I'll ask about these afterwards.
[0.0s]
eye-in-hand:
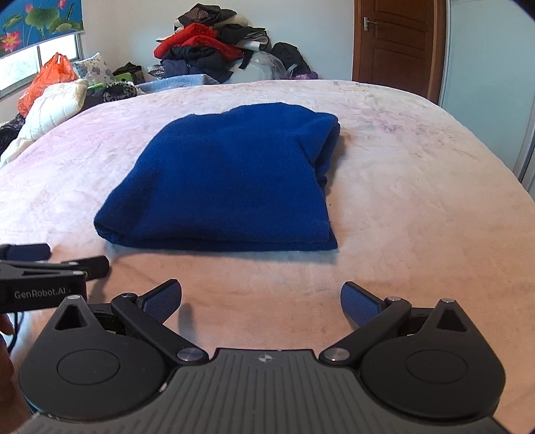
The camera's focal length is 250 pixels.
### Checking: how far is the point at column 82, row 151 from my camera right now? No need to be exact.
Maybe 39 cm.

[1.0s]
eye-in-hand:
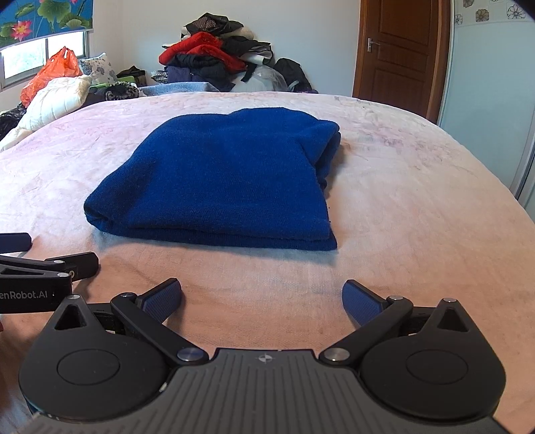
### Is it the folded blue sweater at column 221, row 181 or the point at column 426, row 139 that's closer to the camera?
Closer: the folded blue sweater at column 221, row 181

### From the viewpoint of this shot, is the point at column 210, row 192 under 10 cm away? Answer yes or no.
No

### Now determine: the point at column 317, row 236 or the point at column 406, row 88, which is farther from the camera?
That would be the point at column 406, row 88.

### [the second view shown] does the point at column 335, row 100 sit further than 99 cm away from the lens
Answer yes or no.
No

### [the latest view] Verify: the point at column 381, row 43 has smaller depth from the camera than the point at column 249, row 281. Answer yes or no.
No

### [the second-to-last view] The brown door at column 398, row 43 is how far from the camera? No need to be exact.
About 163 cm.

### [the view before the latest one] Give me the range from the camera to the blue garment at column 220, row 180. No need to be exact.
21 cm from the camera.

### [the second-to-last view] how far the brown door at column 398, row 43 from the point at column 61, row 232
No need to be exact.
The distance is about 265 cm.

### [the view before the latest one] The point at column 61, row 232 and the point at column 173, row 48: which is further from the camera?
The farther one is the point at column 173, row 48.

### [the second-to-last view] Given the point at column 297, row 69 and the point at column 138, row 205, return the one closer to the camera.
It looks like the point at column 138, row 205 is nearer.

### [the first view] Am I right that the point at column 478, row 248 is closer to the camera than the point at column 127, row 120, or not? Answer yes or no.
Yes

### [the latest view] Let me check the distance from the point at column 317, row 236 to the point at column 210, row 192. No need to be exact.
It's about 8 cm.

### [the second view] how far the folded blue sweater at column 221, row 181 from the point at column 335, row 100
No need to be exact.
That's roughly 60 cm.

